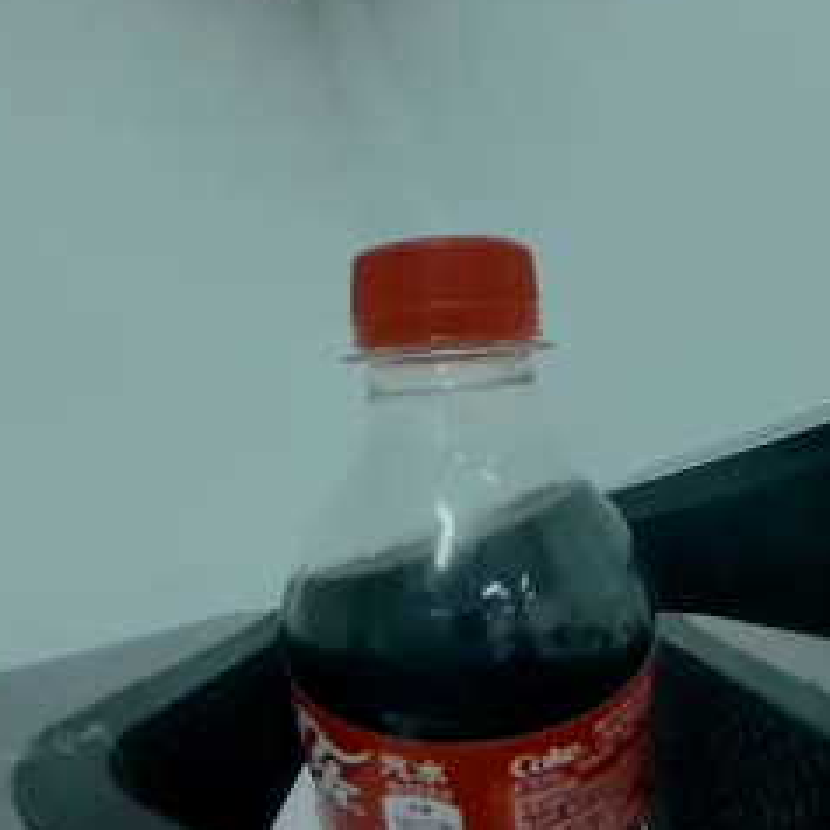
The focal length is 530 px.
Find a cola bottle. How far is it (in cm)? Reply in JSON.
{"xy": [471, 607], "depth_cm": 8.0}
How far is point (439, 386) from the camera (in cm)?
9.2
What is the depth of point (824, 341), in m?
0.66
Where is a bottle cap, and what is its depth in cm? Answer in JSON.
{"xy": [432, 288], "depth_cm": 8.7}
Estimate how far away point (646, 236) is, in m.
0.83
